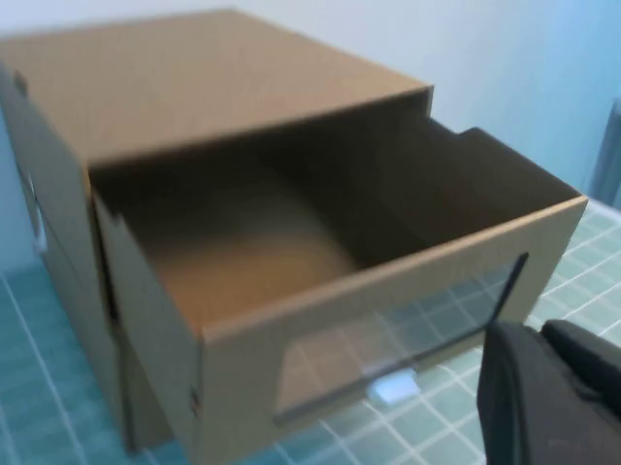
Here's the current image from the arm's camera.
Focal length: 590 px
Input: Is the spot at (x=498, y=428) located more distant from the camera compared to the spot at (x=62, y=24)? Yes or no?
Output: No
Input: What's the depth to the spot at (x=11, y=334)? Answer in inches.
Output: It's roughly 23.3 in from the lens.
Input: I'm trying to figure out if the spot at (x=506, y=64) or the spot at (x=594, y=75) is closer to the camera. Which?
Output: The spot at (x=506, y=64) is the nearer one.
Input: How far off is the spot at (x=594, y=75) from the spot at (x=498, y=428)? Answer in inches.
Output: About 48.6 in apart.
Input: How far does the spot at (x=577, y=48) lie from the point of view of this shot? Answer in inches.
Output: Close to 43.2 in.
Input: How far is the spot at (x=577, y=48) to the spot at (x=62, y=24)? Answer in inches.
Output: It's about 35.7 in.
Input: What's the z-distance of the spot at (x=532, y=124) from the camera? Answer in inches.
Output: 44.0 in.
